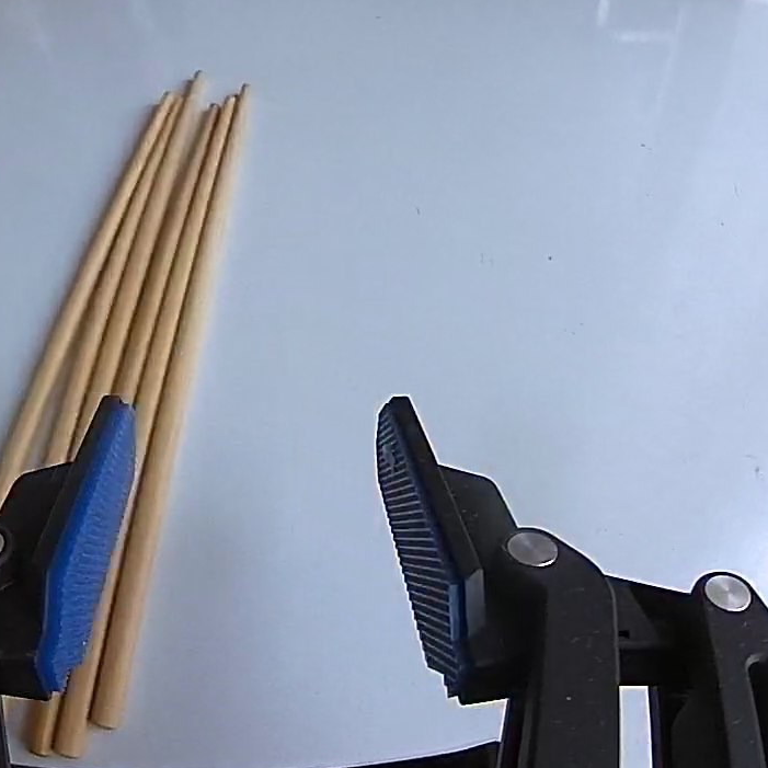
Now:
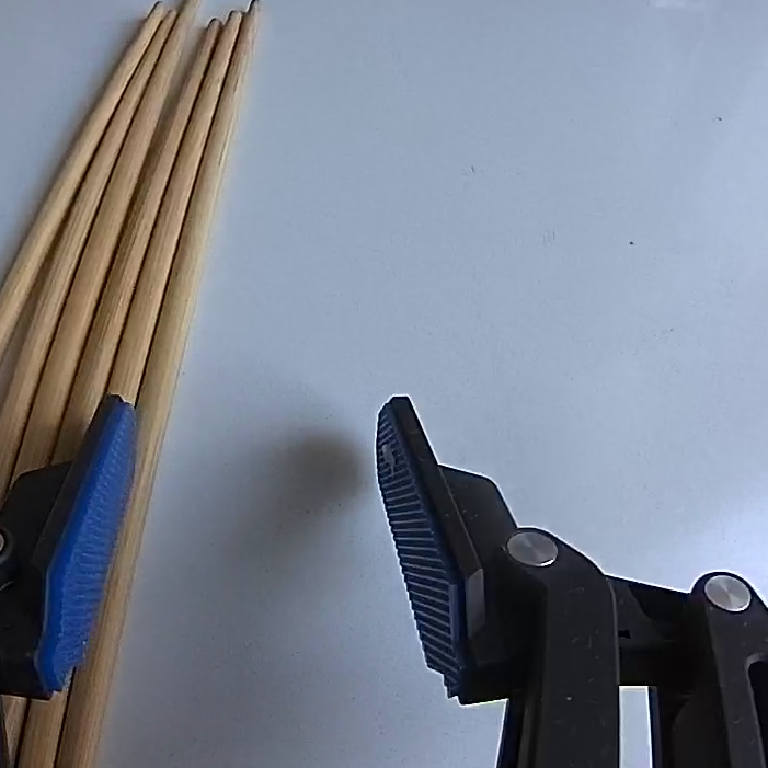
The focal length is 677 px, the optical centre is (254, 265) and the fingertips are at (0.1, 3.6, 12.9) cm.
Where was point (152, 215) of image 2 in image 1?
[167, 269]
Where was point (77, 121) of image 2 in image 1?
[107, 195]
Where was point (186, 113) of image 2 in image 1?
[193, 182]
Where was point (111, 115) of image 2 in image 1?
[134, 188]
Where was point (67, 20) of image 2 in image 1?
[93, 101]
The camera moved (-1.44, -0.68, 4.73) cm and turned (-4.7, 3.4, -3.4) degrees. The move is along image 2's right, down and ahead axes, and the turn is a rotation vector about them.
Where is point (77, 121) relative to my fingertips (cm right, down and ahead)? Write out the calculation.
Match in image 1: (107, 195)
Lens distortion: too large to triangulate
Depth: about 19.3 cm
Right of the camera: about -5.3 cm
Down from the camera: about -4.3 cm
Offset = (right, down, depth) - fingertips = (-5.3, -4.3, 19.3) - (0.1, 3.6, 12.9) = (-5.4, -7.9, 6.4) cm
Would the fingertips close on that exact spot? no
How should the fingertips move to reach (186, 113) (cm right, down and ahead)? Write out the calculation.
Match in image 1: (193, 182)
Lens distortion: small
Without the rotation = (193, 182) rotated by (4.7, -3.4, 3.4) degrees = (158, 119)
Disparity in x = 158 - 186 = -28 px
Pixels from centre = 158 - 254 = -96 px
Depth = (focal length * move right - pixels from centre * move ahead) / disparity = (677 * (-1.44) - (-96) * 4.73) / (-28) = (-974.88 - (-454.08)) / (-28) = -520.8 / (-28) = 18.6 cm
Right of the camera = (x - centre x) * depth / focal length = (186 - 254) * 18.6 / 677 = -1.9 cm
Down from the camera = (y - centre y) * depth / focal length = (113 - 265) * 18.6 / 677 = -4.2 cm
Offset = (right, down, depth) - fingertips = (-1.9, -4.2, 18.6) - (0.1, 3.6, 12.9) = (-2.0, -7.8, 5.7) cm
Would the fingertips close on that exact spot? no
